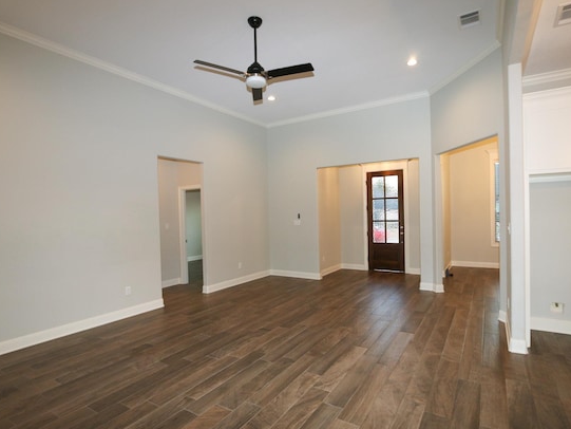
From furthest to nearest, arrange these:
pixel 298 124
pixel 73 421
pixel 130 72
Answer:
pixel 298 124, pixel 130 72, pixel 73 421

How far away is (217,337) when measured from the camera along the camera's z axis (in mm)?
3714

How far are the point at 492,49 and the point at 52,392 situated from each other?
5896 millimetres

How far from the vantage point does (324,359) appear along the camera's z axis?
300 centimetres

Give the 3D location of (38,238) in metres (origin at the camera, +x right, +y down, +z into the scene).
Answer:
(-2.83, 0.27, 3.75)

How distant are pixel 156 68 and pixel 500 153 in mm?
4717

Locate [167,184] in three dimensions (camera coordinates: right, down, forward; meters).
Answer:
(-2.45, -0.63, 6.63)

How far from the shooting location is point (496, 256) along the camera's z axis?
23.1 ft

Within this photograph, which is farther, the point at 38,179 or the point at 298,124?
the point at 298,124

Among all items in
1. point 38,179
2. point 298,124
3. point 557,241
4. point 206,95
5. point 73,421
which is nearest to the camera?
point 73,421

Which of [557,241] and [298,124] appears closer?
[557,241]

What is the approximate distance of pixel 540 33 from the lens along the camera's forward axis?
225cm

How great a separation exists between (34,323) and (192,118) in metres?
3.69

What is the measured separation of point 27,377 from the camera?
2.99 metres

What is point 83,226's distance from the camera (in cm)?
412

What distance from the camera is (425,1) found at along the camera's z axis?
9.65ft

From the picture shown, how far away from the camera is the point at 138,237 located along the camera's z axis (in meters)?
4.71

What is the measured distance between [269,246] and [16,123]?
4.80 meters

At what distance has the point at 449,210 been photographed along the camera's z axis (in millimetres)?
7337

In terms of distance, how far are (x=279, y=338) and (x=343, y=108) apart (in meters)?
4.56

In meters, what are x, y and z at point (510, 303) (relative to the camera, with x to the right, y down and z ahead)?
(2.30, 0.91, 3.01)

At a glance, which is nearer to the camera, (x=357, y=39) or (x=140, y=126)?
(x=357, y=39)

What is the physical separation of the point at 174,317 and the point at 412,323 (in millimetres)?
3253
